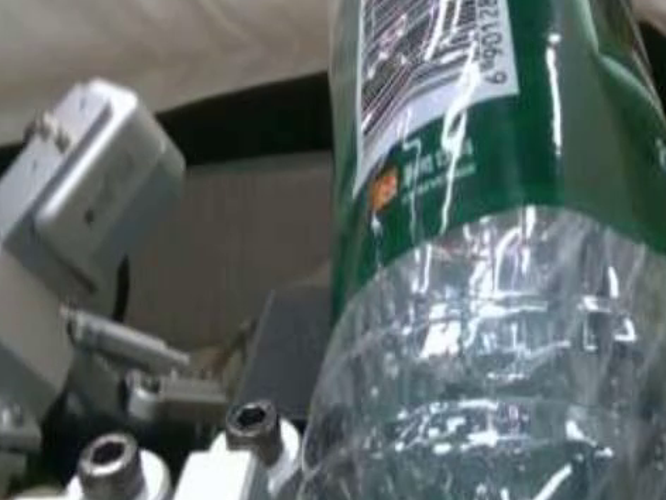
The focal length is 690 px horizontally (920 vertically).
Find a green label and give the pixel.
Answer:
(500,122)

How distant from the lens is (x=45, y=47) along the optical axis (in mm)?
680

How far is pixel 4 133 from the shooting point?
70.8cm

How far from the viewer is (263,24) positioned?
76.6 centimetres

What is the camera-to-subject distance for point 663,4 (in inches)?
39.98

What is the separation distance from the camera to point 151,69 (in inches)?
29.18

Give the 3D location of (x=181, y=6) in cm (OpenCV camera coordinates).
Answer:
(-15.0, -18.3, 72.2)

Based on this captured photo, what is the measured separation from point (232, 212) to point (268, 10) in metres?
0.181

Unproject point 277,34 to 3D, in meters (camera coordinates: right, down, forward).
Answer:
(-0.060, -0.178, 0.778)

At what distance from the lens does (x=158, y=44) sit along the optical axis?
28.81 inches

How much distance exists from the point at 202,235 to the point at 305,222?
12.3cm

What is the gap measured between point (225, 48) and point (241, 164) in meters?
0.113

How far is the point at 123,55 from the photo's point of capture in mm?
718

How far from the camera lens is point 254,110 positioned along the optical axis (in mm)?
825
